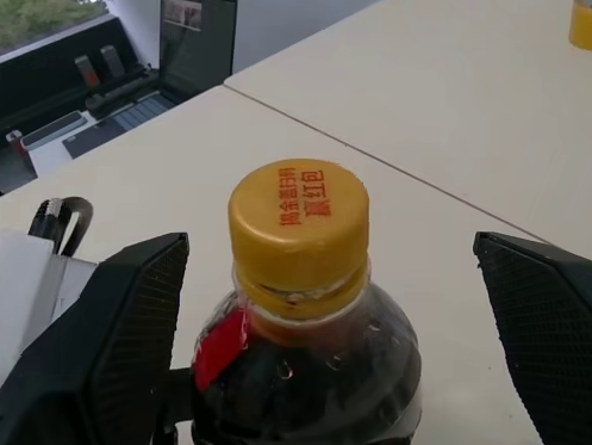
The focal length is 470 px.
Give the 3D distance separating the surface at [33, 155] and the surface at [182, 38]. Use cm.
Approx. 37.3 centimeters

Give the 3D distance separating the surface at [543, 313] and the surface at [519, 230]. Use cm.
Approx. 24.9 centimeters

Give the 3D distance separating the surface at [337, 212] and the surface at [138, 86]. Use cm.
Approx. 96.7 centimeters

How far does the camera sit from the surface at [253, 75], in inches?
Approx. 25.0 inches

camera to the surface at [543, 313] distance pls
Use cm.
Approx. 7.9 centimeters

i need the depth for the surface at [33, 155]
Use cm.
Approx. 89.8 centimeters

